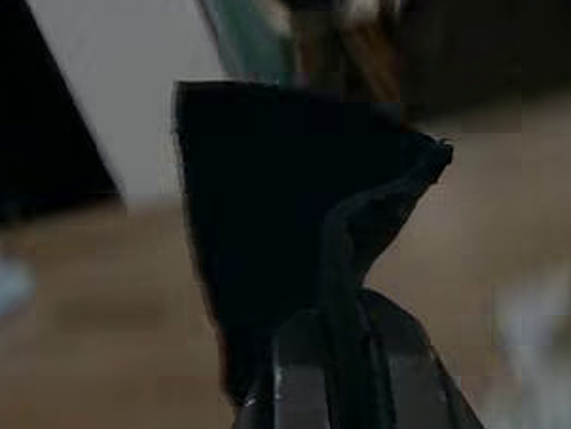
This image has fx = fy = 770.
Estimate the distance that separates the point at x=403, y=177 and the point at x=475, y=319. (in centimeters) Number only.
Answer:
23.4
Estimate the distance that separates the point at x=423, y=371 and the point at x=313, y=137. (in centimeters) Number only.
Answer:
5.8
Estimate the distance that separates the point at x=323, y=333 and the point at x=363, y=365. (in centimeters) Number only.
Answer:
0.9
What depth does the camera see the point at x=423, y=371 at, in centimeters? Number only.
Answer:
8.4
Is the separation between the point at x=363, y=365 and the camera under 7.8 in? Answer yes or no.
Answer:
yes
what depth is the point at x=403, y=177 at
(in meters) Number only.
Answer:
0.129
